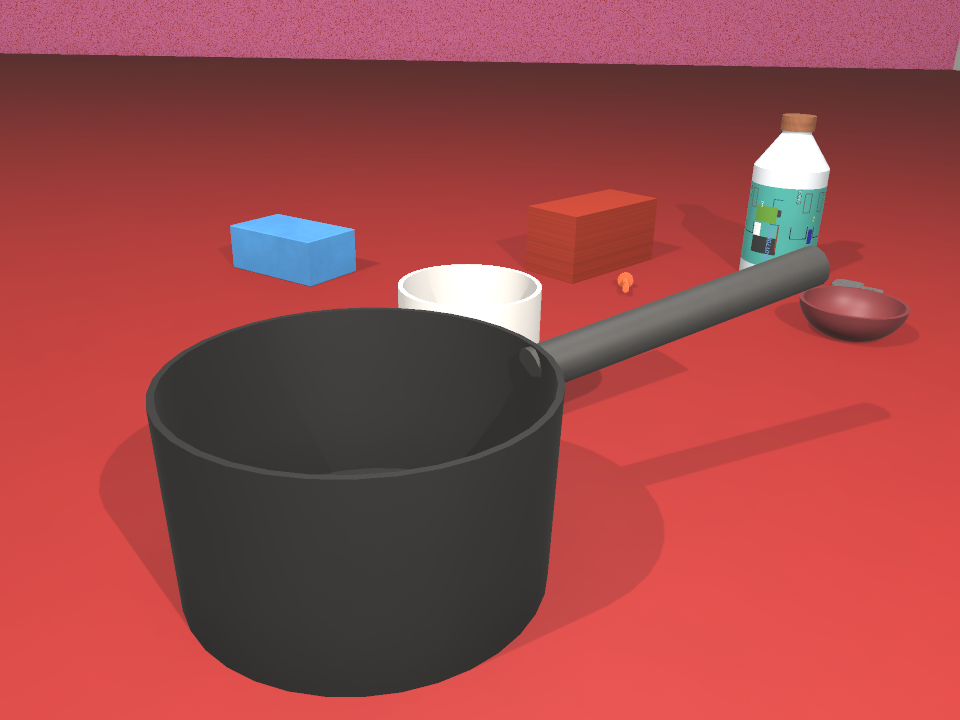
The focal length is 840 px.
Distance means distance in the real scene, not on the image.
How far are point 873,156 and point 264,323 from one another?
1.431 m

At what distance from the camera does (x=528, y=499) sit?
31.9 centimetres

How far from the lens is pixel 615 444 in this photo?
1.637 feet

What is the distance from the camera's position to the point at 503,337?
404mm

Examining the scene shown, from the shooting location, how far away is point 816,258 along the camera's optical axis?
433 mm

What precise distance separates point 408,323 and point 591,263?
0.403m

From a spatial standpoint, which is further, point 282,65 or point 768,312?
point 282,65

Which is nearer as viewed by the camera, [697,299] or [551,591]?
[551,591]

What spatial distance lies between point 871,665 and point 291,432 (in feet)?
0.936

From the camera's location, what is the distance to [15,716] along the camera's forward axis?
0.991 feet

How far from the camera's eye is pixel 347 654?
305 millimetres

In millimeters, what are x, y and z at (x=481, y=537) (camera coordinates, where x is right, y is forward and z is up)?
(1, 304, -64)

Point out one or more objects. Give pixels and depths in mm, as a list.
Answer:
- bowl (856, 307): 700 mm
- bottle (786, 194): 768 mm

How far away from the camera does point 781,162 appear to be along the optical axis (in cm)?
76.6

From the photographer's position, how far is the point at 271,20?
381.4 centimetres

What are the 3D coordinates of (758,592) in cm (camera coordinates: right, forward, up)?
(12.4, 37.4, -10.3)

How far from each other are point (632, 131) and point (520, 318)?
1.394m

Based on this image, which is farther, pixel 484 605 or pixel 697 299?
pixel 697 299
